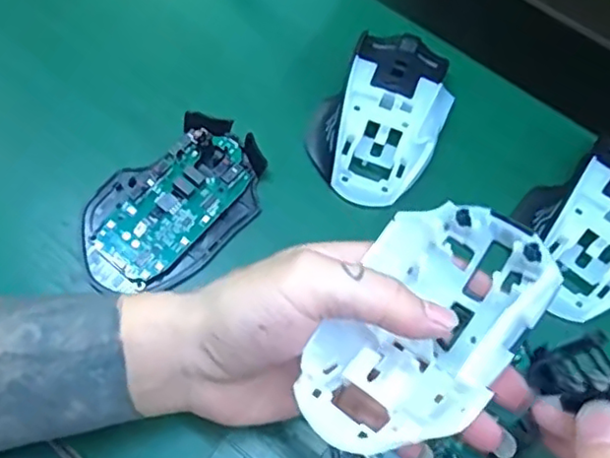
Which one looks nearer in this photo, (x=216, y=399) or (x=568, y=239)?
(x=216, y=399)

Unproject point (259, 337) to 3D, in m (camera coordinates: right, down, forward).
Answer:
(-0.017, 0.040, 0.229)

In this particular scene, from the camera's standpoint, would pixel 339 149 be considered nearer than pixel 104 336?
No

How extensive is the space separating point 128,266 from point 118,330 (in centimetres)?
8.2

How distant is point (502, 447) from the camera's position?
23.9 cm

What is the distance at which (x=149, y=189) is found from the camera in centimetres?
34.3

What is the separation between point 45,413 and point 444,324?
0.167 metres

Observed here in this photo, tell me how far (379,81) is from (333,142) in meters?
0.044

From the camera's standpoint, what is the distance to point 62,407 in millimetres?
254

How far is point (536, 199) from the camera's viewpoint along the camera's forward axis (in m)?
0.365

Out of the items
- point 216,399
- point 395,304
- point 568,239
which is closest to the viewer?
point 395,304

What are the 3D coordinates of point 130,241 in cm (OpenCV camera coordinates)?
(-9.6, 0.7, 33.2)

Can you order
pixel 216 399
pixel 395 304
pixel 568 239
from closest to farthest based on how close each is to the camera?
pixel 395 304
pixel 216 399
pixel 568 239

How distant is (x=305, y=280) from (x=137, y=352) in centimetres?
7.8

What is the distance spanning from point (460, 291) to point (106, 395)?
156 mm

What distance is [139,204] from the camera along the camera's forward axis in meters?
0.340

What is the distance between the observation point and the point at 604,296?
0.335 meters

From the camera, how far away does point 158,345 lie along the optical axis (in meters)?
0.246

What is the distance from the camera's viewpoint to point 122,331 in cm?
24.8

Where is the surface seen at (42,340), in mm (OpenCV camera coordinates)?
(-108, 46, 248)

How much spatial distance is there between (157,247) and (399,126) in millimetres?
151

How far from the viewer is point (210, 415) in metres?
0.262

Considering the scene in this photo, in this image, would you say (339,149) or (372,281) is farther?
(339,149)
